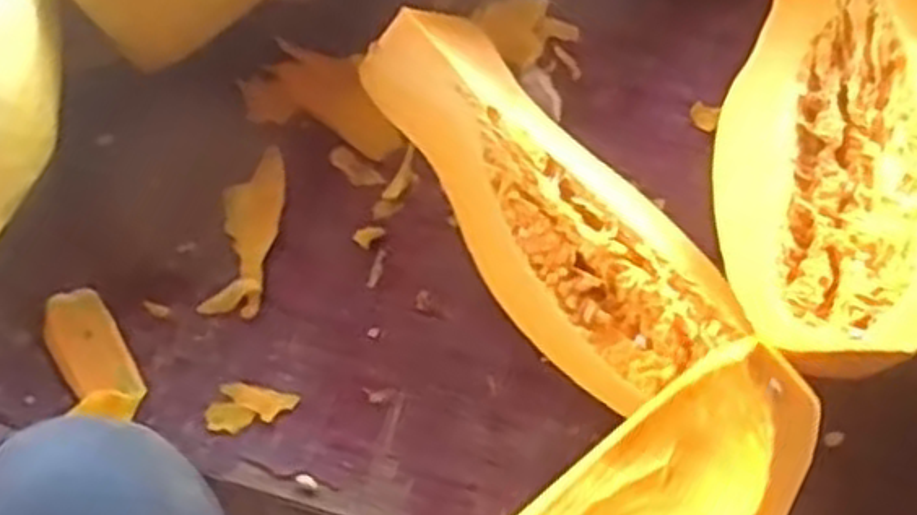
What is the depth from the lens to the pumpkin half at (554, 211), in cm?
60.8
